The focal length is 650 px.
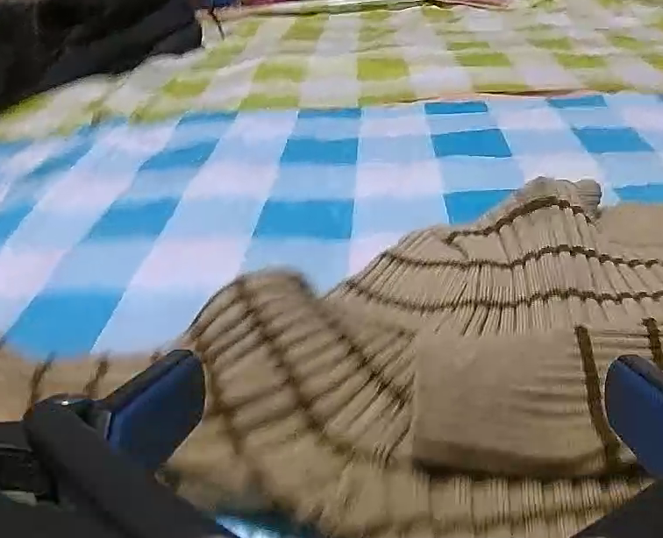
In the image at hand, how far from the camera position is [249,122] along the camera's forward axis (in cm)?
56.8

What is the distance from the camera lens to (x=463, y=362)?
0.733ft

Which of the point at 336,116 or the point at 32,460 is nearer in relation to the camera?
the point at 32,460

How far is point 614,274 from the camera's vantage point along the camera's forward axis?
0.927 ft

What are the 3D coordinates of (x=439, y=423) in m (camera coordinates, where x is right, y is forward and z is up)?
(0.034, 0.205, -0.050)

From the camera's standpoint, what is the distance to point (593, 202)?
33.5cm

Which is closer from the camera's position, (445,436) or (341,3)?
(445,436)

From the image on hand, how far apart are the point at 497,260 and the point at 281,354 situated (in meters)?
0.120

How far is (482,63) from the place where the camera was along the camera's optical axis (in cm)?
67.2

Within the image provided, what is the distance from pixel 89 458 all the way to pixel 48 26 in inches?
37.52

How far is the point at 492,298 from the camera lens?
27.6cm

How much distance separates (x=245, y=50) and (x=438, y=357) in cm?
71.3

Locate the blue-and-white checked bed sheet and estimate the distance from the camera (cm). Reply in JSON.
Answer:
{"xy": [310, 144], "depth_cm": 51.0}

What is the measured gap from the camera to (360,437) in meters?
0.210

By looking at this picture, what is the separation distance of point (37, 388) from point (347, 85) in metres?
0.491

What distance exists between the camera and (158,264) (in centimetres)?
35.1

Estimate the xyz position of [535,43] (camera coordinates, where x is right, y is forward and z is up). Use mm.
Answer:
(256, 771, 285)
